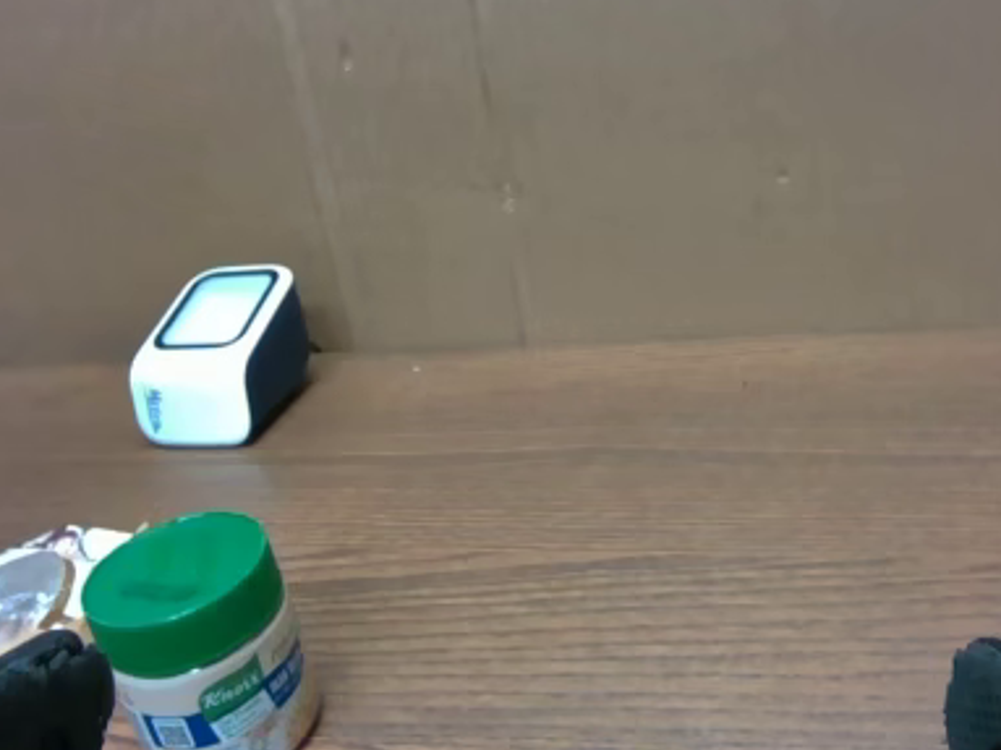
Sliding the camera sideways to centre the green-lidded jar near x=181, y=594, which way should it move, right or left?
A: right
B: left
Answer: B
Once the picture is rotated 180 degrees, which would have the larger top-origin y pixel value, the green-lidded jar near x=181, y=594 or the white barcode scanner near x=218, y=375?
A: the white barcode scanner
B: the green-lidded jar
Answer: A
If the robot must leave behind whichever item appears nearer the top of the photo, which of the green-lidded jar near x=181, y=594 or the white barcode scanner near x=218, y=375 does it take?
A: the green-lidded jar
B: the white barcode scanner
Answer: A
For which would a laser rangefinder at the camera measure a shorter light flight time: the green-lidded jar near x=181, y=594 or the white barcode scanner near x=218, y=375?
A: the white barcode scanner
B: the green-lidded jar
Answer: B
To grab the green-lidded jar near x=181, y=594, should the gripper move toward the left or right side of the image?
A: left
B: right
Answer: A
